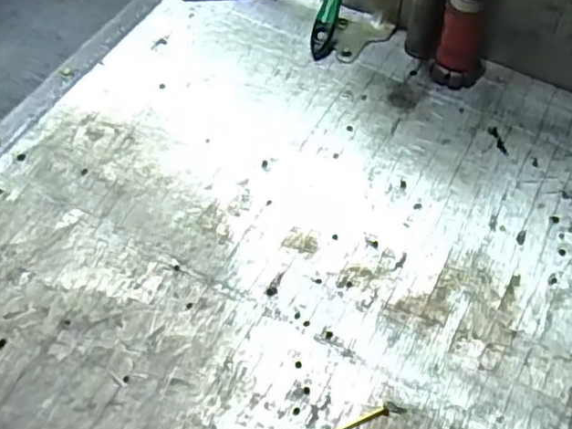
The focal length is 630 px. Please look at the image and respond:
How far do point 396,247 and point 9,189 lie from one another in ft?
1.09

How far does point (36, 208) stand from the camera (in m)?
0.54

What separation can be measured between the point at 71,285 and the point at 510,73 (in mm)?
451

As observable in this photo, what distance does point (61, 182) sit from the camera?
0.56 metres

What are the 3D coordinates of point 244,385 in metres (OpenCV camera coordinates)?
(-0.029, 0.124, 0.458)

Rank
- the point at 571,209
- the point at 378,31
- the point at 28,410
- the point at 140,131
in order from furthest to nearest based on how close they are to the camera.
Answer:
1. the point at 378,31
2. the point at 140,131
3. the point at 571,209
4. the point at 28,410

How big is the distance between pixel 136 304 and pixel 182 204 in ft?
0.32

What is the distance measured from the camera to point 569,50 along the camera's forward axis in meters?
0.57

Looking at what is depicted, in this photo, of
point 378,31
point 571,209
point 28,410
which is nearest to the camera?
point 28,410

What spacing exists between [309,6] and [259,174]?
0.22 m

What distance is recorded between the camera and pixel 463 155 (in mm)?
565

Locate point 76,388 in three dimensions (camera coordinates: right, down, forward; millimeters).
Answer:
(-150, 124, 461)

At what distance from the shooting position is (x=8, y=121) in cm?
60.2

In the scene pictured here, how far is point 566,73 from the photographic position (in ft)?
1.94

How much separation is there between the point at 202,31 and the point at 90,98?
0.13m

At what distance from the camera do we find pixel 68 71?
0.63 meters

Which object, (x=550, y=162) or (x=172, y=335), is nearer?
(x=172, y=335)

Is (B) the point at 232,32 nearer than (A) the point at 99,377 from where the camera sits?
No

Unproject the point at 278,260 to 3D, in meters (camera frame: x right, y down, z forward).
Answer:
(-0.006, 0.037, 0.513)

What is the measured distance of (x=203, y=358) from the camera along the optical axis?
0.47 meters

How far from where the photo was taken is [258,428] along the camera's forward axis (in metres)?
0.44

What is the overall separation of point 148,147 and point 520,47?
0.36 metres

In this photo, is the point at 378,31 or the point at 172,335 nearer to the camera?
the point at 172,335
